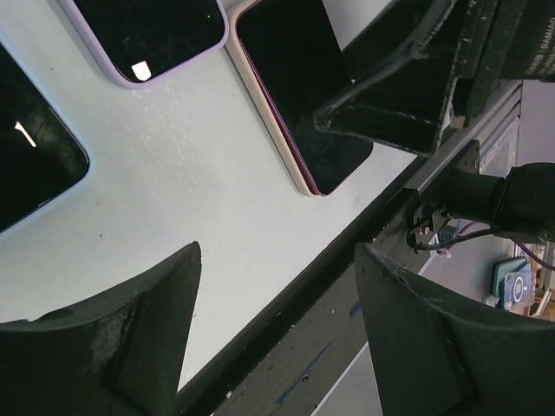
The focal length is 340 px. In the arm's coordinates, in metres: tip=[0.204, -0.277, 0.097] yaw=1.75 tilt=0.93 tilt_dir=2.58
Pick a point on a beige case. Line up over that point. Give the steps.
Beige case: at (234, 47)
Going straight down, the gripper lands at: (183, 213)
Gap right in the image ≈ 0.035 m
Gap up in the image ≈ 0.100 m
Image right, in the arm's axes = (cos(yaw), sin(yaw)) = (cos(1.75), sin(1.75)) = (-0.178, 0.984)
Image up, in the arm's axes = (-sin(yaw), cos(yaw)) = (-0.984, -0.178)
Move = gap right * image right + gap up * image up = 0.035 * (-0.178, 0.984) + 0.100 * (-0.984, -0.178) = (-0.105, 0.017) m
Target = tip + move = (0.204, -0.277) + (-0.105, 0.017) = (0.099, -0.260) m
Distance to move = sqrt((-0.105)^2 + 0.017^2) = 0.106 m
Lined up before the move (within 0.02 m)? 0.106 >= 0.02, so no
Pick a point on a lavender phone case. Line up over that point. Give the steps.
Lavender phone case: at (97, 54)
Going straight down, the gripper lands at: (183, 213)
Gap right in the image ≈ -0.042 m
Gap up in the image ≈ 0.088 m
Image right, in the arm's axes = (cos(yaw), sin(yaw)) = (cos(1.75), sin(1.75)) = (-0.178, 0.984)
Image up, in the arm's axes = (-sin(yaw), cos(yaw)) = (-0.984, -0.178)
Move = gap right * image right + gap up * image up = -0.042 * (-0.178, 0.984) + 0.088 * (-0.984, -0.178) = (-0.079, -0.057) m
Target = tip + move = (0.204, -0.277) + (-0.079, -0.057) = (0.125, -0.334) m
Distance to move = sqrt((-0.079)^2 + (-0.057)^2) = 0.097 m
Lined up before the move (within 0.02 m)? 0.097 >= 0.02, so no
